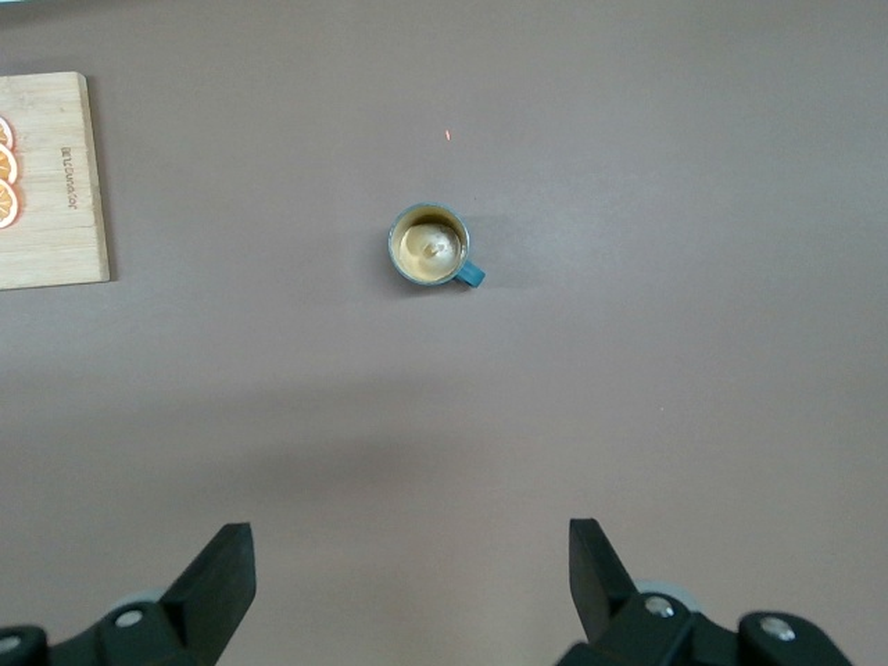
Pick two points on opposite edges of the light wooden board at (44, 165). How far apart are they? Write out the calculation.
Physical span ≈ 24.1 cm
Opposite edges: (37, 76), (55, 284)
Span in the image = √((55 − 37)² + (284 − 76)²) = 209 px
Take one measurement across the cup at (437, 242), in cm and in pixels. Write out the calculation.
Physical span ≈ 9.0 cm
Opposite edges: (436, 285), (438, 205)
Span in the image = √((438 − 436)² + (285 − 205)²) = 80 px
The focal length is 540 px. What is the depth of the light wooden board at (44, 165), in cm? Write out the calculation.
Depth = focal length × physical span ÷ span in the image = 540 × 24.1 ÷ 209 = 62.3 cm
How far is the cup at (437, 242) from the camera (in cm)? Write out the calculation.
Depth = focal length × physical span ÷ span in the image = 540 × 9.0 ÷ 80 = 60.8 cm
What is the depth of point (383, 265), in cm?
63.6
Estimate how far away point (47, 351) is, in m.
0.644
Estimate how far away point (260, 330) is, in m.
0.641
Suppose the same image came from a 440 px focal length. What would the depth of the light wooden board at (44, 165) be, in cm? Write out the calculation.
Depth = focal length × physical span ÷ span in the image = 440 × 24.1 ÷ 209 = 50.7 cm
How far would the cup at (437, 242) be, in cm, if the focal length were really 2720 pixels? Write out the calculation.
Depth = focal length × physical span ÷ span in the image = 2720 × 9.0 ÷ 80 = 306.0 cm
